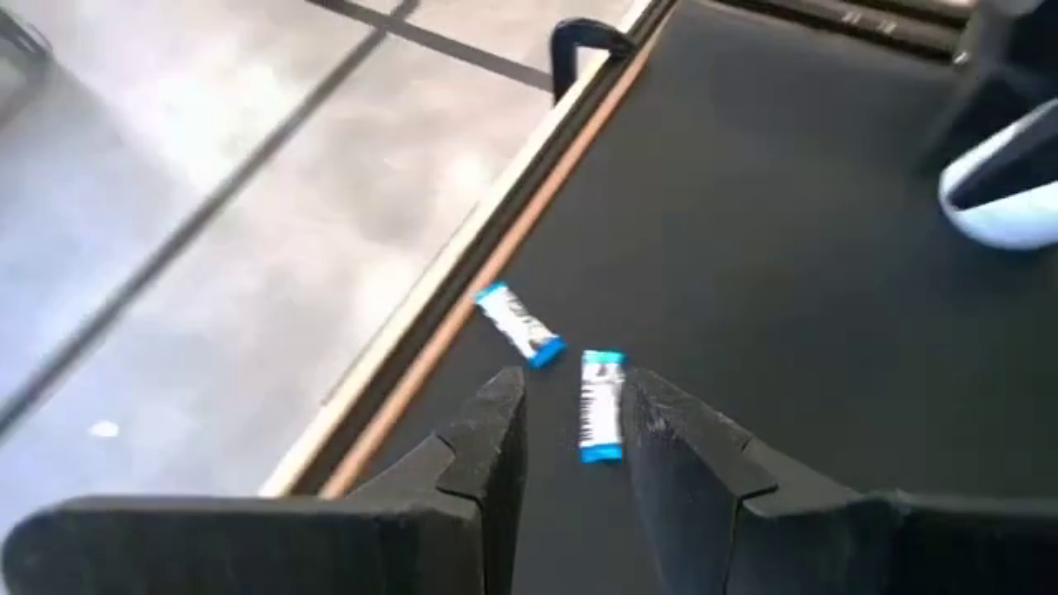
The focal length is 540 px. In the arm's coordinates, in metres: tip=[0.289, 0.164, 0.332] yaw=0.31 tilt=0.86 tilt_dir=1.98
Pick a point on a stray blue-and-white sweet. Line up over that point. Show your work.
Stray blue-and-white sweet: pixel (538, 344)
Spot straight below the gripper: (603, 541)
Offset right in the picture ≈ -0.045 m
Offset up in the picture ≈ 0.156 m
Picture right, in the arm's axes = (cos(yaw), sin(yaw)) = (cos(0.31), sin(0.31)) = (0.952, 0.305)
Picture up, in the arm's axes = (-sin(yaw), cos(yaw)) = (-0.305, 0.952)
Move = offset right * picture right + offset up * picture up = -0.045 * (0.952, 0.305) + 0.156 * (-0.305, 0.952) = (-0.090, 0.135) m
Goal = tip + move = (0.289, 0.164) + (-0.090, 0.135) = (0.199, 0.299) m
Distance to move = sqrt((-0.090)^2 + 0.135^2) = 0.162 m
Lined up already (within 0.02 m)? 0.162 >= 0.02, so no
